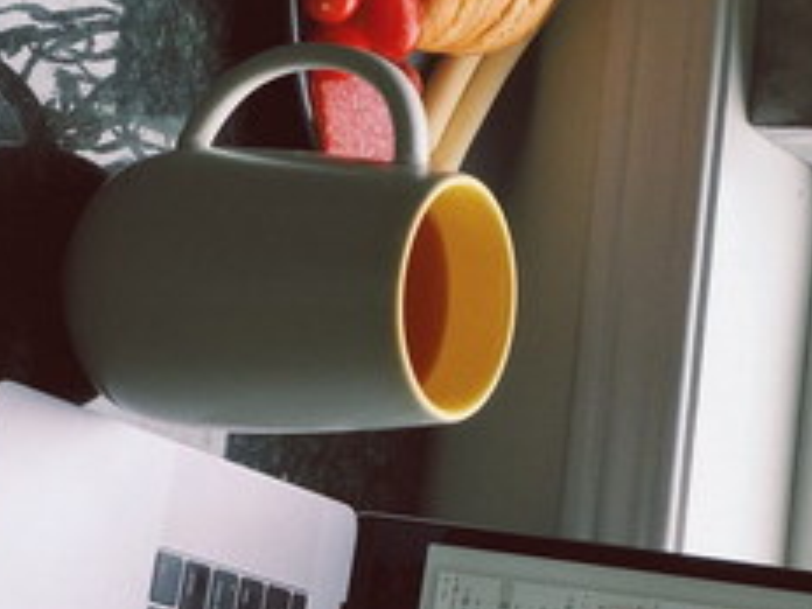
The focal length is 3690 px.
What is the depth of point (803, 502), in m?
1.26
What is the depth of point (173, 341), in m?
0.97
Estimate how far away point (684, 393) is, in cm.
118.7
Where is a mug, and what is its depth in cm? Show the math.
Pixel: (292, 274)
Edges: (68, 274), (516, 278)
Size in pixels = sqrt((516 - 68)^2 + (278 - 274)^2) = 448 px
Actual size ≈ 11.9 cm
Distance = focal length * actual size / size in pixels = 3690 * 11.9 / 448 = 98.0 cm
